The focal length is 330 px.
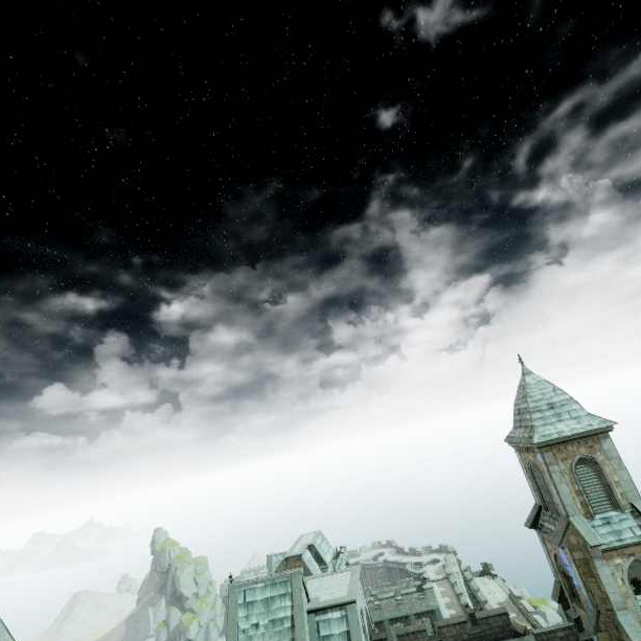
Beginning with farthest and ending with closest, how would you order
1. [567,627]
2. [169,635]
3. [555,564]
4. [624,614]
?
[169,635] → [555,564] → [567,627] → [624,614]

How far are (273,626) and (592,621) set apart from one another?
20.2 metres

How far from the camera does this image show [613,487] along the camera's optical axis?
2225 centimetres

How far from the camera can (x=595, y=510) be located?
72.6ft

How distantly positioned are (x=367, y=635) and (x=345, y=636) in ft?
15.2

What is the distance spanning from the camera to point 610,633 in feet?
65.9

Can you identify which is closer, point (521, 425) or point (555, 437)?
point (555, 437)

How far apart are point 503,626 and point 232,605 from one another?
20417 mm

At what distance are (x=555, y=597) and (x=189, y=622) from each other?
75.7 meters

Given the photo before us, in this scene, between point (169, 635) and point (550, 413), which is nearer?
point (550, 413)

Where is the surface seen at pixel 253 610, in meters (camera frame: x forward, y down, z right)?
(23.47, 20.45, -4.68)

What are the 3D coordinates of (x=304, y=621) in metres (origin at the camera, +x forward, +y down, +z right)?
(22.32, 20.25, -1.03)

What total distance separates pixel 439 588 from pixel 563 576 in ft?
131

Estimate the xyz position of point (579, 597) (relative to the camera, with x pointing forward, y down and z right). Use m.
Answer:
(22.00, 18.55, 17.27)

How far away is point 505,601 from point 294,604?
95.4 feet

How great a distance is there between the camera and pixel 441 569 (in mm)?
60367

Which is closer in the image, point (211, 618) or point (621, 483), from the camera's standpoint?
point (621, 483)

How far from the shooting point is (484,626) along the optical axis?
25365 millimetres

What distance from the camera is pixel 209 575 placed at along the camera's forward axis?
3077 inches

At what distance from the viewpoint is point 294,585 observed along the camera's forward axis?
2382cm

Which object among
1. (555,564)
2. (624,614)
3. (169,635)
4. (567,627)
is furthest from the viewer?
(169,635)

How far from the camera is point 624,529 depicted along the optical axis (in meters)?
21.0

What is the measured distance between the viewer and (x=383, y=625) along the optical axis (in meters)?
40.8
